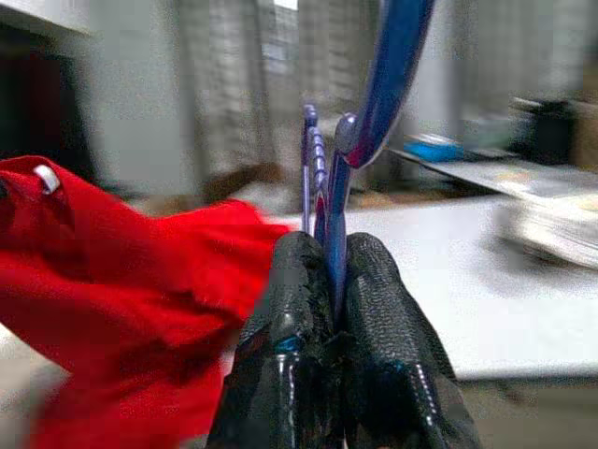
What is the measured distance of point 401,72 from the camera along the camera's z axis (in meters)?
0.05

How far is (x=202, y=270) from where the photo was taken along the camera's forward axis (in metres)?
0.32

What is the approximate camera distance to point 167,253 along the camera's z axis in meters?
0.29

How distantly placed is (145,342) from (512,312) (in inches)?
15.94

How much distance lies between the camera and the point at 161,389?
0.32m

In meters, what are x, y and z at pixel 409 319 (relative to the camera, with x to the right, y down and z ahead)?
(0.019, 0.017, 0.063)

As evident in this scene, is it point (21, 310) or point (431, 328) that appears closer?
point (431, 328)

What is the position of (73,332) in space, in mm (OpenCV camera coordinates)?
(-164, 82, 273)

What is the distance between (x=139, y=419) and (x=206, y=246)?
0.15 metres

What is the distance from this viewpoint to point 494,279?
535 mm

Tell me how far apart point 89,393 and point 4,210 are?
0.17m

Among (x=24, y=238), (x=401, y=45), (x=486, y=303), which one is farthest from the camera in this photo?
(x=486, y=303)

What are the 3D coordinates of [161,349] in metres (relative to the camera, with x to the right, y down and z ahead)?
(-0.110, 0.104, 0.302)

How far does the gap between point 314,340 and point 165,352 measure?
0.28 meters

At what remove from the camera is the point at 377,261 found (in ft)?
0.25

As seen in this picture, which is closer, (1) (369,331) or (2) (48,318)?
(1) (369,331)

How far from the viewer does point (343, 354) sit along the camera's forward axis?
6.3cm

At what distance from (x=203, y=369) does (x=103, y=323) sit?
0.10 metres

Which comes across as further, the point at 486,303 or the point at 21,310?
the point at 486,303

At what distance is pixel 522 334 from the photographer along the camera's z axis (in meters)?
0.41

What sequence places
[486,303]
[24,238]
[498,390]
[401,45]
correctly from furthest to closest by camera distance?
[486,303], [498,390], [24,238], [401,45]

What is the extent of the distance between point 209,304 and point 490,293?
379 mm

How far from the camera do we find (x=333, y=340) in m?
0.06
